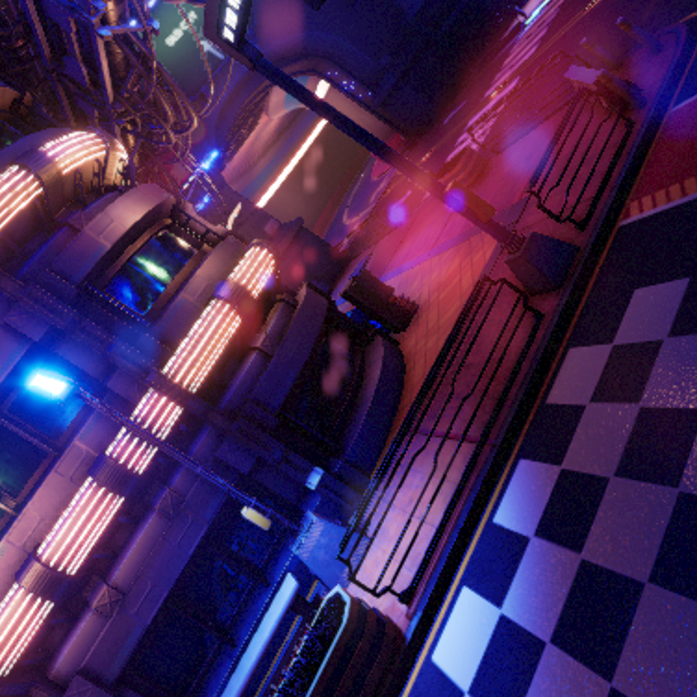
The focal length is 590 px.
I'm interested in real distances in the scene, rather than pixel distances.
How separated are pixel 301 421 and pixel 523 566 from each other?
20.8ft

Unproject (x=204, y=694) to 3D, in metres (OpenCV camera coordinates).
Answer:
(-2.68, 6.19, 12.00)

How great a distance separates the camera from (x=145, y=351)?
11.5 metres

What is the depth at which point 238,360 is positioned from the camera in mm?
12599

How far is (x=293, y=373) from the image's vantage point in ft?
41.7

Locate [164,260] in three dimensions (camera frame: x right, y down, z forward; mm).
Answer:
(-4211, -2062, 13182)

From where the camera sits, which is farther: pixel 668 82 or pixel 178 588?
pixel 178 588

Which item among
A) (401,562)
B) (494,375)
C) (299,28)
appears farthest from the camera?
(299,28)

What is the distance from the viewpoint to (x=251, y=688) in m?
11.9

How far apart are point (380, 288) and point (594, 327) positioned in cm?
783

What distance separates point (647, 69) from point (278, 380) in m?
9.95

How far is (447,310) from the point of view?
1433 cm

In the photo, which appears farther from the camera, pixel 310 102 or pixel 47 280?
pixel 47 280

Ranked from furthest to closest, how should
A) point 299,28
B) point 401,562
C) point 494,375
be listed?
point 299,28, point 494,375, point 401,562

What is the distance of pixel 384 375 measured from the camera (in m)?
13.9

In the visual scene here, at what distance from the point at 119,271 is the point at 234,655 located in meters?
7.77

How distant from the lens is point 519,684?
674 cm

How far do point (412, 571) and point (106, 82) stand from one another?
14.5 metres

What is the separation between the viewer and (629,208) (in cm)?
981

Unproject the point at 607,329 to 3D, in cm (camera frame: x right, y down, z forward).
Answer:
(363, -35, 859)

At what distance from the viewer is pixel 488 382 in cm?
960

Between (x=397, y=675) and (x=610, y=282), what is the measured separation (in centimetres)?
618
